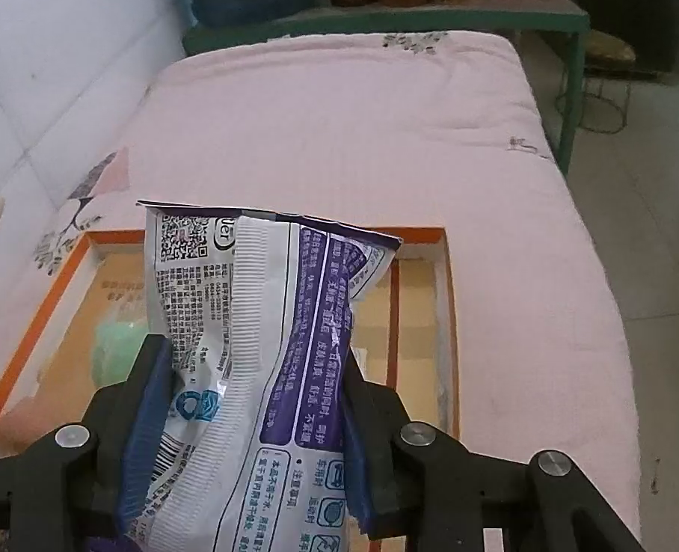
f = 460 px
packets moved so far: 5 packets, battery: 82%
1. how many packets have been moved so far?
5 packets
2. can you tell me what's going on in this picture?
a gripper with two dark jaws is holding a printed plastic packet above a shallow orange-edged box.
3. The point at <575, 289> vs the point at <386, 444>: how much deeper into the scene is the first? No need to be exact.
About 9 inches.
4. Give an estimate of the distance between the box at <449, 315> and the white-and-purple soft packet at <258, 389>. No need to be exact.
About 8 inches.
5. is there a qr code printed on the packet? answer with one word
yes
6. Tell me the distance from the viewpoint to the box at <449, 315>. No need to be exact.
About 11 inches.
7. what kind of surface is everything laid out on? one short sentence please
it's a surface covered with a pale pink cloth.
